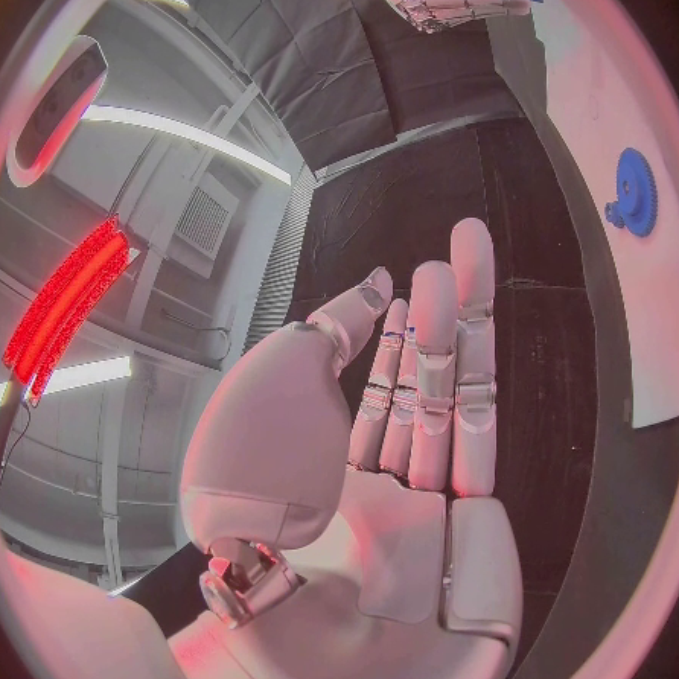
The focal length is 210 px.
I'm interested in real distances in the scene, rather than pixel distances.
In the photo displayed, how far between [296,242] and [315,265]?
0.326 metres

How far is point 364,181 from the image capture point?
110.2cm

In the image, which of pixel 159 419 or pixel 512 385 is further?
pixel 159 419

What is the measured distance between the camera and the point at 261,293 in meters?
1.516

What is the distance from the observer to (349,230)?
1.080 meters

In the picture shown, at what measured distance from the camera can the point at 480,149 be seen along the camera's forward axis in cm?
71.7

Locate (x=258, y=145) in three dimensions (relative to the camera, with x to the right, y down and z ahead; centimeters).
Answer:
(-94.7, -184.5, 195.0)

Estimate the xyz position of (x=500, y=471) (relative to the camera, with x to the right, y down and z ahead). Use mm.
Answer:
(549, 352, 525)

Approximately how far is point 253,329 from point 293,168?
1356mm

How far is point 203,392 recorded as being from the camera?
1.514m

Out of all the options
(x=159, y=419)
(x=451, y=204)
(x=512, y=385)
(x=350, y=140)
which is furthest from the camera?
(x=159, y=419)

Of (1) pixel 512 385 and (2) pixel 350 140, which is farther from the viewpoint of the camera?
(2) pixel 350 140

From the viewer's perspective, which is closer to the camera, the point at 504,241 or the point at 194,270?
the point at 504,241

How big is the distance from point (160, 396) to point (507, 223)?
2323 millimetres

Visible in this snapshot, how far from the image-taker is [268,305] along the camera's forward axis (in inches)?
55.42

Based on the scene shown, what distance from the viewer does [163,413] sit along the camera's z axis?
129.9cm

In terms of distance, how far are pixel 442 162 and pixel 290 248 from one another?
1.055m

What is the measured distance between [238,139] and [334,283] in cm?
203.0

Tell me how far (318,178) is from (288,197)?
383 millimetres

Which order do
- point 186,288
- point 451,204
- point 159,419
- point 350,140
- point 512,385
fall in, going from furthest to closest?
point 186,288
point 159,419
point 350,140
point 451,204
point 512,385

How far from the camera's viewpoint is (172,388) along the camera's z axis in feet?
4.475

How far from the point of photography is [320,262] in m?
1.161

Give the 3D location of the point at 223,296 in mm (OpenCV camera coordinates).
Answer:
(-1141, -350, 1839)
